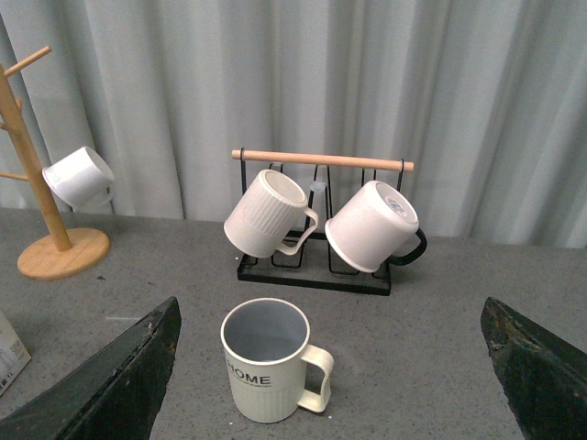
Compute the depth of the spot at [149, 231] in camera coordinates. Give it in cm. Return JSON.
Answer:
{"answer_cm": 67}
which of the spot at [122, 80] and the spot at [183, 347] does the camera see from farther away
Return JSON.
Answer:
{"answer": "spot at [122, 80]"}
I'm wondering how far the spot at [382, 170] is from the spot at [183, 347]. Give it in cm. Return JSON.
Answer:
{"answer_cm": 35}
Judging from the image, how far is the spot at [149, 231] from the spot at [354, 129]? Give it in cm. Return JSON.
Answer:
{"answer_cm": 41}
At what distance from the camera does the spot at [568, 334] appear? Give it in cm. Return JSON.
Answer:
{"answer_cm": 47}
